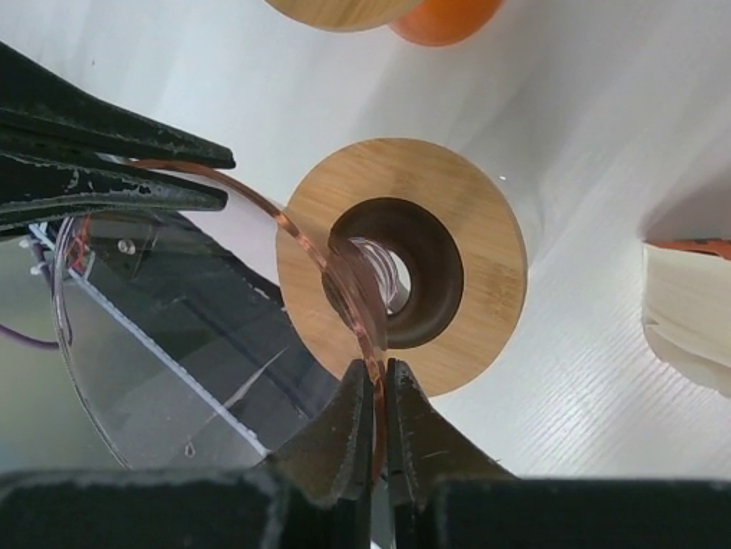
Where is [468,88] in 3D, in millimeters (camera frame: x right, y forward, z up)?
(67, 365, 119)

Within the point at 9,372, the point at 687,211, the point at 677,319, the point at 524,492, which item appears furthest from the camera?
the point at 9,372

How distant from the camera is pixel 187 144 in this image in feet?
0.428

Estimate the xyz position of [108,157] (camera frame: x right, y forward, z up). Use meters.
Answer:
(-0.055, 0.123, 0.025)

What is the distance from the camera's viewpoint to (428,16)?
322 millimetres

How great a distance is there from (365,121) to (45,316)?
411 millimetres

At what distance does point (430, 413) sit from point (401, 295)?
147mm

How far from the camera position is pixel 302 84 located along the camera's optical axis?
415 millimetres

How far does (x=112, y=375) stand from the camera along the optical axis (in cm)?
16.8

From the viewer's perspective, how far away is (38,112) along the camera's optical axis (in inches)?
4.09

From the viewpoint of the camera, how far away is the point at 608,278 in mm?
350

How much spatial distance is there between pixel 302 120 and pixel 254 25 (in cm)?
7.7

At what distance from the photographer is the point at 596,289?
1.164 feet

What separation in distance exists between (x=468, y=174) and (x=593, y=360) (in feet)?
0.644

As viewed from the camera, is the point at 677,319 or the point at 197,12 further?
the point at 197,12

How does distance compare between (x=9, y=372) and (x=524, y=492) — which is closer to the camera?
(x=524, y=492)

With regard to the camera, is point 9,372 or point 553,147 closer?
point 553,147

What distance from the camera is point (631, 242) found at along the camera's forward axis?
0.341 m

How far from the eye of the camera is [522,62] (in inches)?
13.70

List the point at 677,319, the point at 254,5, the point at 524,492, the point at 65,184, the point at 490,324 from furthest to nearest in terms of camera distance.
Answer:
the point at 254,5 > the point at 677,319 > the point at 490,324 > the point at 65,184 > the point at 524,492

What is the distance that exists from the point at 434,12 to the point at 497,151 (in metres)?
0.094

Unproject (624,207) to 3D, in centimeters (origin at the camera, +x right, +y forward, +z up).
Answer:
(15.8, 33.9, 4.1)

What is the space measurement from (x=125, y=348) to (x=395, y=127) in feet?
0.883
